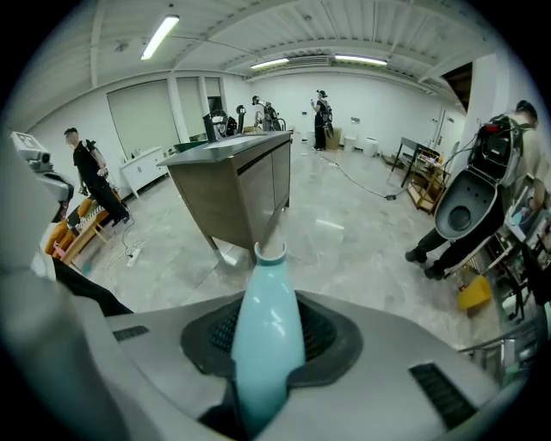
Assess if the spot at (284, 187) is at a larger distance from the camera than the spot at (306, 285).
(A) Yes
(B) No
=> (A)
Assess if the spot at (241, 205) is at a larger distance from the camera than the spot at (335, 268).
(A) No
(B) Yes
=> (A)
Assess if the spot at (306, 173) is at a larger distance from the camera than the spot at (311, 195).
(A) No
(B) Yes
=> (B)
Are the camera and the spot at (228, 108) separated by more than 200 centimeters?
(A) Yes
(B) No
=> (A)
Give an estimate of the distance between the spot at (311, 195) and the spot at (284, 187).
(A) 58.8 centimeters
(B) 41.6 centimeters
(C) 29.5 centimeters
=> (A)
